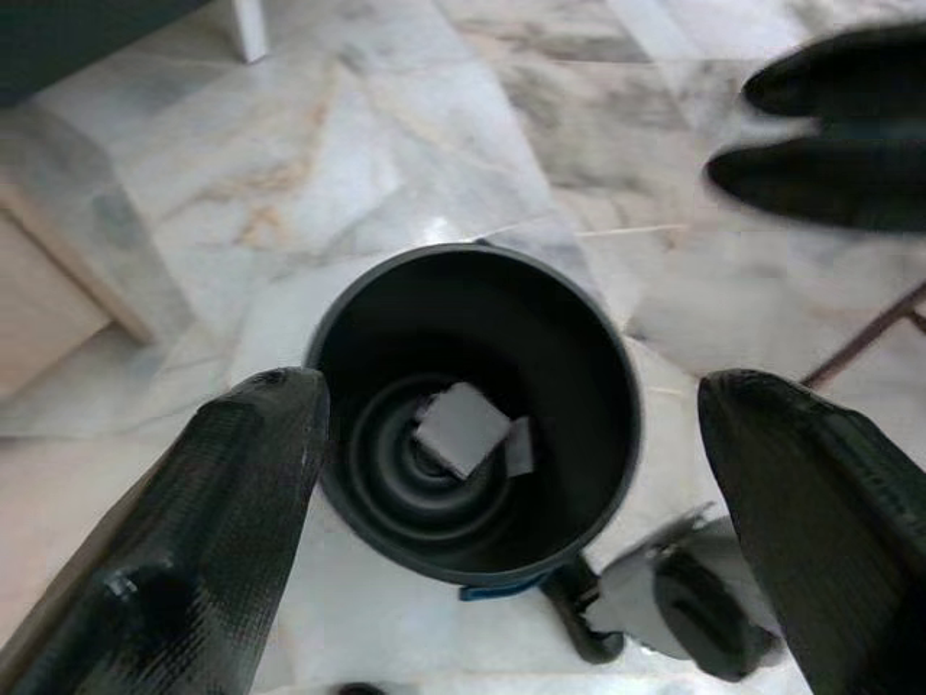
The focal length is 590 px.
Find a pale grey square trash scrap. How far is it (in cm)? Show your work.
Location: (463, 429)
Endpoints: (431, 401), (487, 454)
Size in pixels = √((487 - 431)² + (454 - 401)²) = 77 px
Real size ≈ 9.8 cm
Depth = focal length × real size / size in pixels = 590 × 9.8 / 77 = 75.1 cm
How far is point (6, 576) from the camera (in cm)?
63.1
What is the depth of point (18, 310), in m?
0.542
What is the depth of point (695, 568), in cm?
37.4
